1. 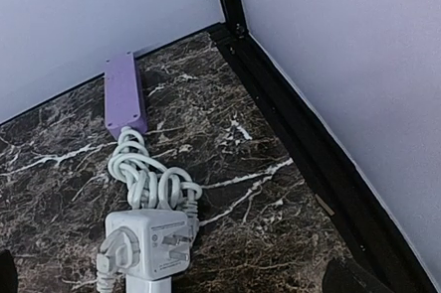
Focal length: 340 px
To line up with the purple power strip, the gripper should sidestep left.
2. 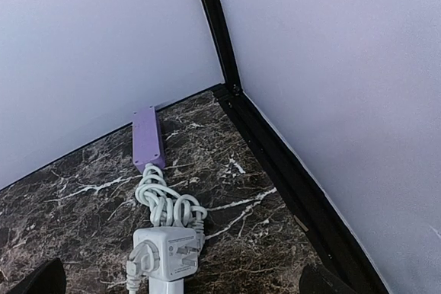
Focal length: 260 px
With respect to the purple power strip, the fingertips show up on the right side of the frame.
